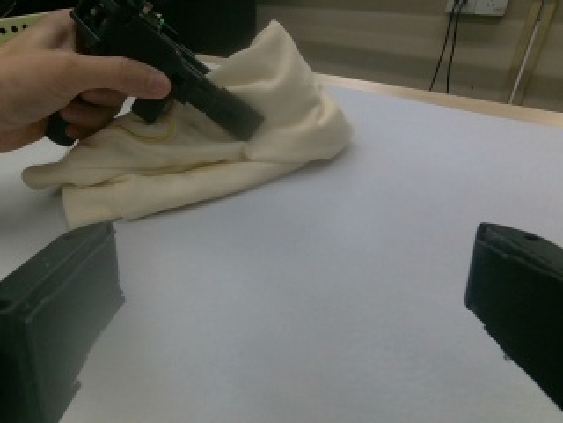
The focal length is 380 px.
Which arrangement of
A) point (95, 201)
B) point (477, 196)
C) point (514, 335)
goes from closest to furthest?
point (514, 335) → point (95, 201) → point (477, 196)

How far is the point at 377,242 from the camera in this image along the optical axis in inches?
9.21

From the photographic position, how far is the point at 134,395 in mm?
155

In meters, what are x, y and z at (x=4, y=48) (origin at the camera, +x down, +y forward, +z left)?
(-0.094, 0.208, 0.159)

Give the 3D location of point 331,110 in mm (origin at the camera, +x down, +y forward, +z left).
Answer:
(-77, 293, -38)

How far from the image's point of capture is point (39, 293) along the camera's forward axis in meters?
0.058

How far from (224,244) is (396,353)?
0.372 feet

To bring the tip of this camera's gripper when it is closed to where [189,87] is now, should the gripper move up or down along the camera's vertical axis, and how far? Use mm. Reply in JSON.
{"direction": "up", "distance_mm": 84}

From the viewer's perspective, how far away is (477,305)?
0.094m

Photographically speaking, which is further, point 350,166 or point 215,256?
point 350,166

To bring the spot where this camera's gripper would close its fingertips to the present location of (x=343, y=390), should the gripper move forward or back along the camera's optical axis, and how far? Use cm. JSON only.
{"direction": "forward", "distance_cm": 4.6}

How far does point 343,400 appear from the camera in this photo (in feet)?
0.507

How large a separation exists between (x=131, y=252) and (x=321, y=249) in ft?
0.375

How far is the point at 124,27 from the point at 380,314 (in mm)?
210

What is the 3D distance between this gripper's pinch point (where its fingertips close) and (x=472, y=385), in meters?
0.111

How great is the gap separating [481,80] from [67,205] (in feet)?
4.745

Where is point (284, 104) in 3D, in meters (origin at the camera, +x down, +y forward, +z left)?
(-0.077, 0.276, -0.002)

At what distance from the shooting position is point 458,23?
1.303m

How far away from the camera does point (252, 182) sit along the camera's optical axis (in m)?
0.281

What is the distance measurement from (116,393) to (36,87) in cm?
16.4

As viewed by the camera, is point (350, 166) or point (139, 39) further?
point (350, 166)

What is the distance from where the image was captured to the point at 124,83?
0.213m

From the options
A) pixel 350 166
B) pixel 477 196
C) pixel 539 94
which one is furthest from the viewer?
pixel 539 94

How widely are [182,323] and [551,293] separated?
0.506 feet

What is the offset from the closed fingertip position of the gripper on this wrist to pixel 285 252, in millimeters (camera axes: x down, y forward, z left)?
(18, 113, -1)

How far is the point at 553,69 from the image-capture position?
4.097 ft
